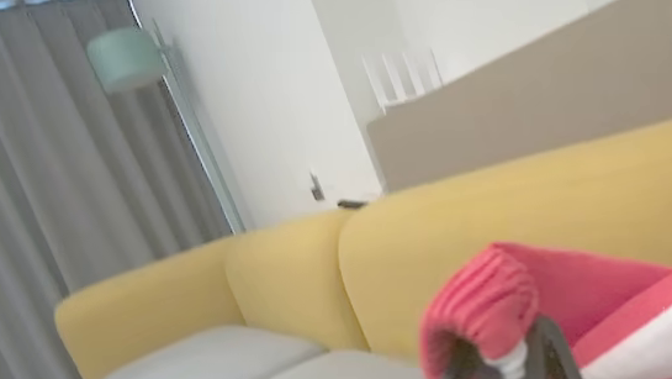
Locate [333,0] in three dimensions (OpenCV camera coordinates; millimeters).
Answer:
(8, -550, 1945)

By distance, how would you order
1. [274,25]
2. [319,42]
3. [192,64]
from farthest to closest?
1. [192,64]
2. [274,25]
3. [319,42]

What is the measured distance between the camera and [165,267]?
280.3cm

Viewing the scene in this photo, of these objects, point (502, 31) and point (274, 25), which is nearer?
point (502, 31)

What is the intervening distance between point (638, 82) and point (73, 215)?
9.914 ft

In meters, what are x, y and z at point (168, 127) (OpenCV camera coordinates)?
(-0.851, -0.307, 3.648)

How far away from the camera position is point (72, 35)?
3.56 metres

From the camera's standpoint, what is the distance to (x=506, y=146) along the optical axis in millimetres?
1343

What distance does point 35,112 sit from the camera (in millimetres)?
3434

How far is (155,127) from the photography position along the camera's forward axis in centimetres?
362.6

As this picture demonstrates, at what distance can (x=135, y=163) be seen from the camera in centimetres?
355.5

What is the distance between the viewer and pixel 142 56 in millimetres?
3081

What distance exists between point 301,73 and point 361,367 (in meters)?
1.13

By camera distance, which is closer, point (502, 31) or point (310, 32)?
point (502, 31)

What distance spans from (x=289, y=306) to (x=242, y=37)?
105.1 centimetres

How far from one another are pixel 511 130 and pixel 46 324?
2750 mm

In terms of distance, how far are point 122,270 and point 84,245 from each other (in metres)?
0.21

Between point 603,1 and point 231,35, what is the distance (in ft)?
5.82

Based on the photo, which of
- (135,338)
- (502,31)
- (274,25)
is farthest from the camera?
(135,338)

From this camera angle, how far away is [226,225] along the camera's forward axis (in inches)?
144.10

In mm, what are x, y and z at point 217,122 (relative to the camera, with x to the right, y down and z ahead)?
(-522, -296, 3153)

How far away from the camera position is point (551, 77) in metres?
1.16

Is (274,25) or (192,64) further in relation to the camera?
(192,64)
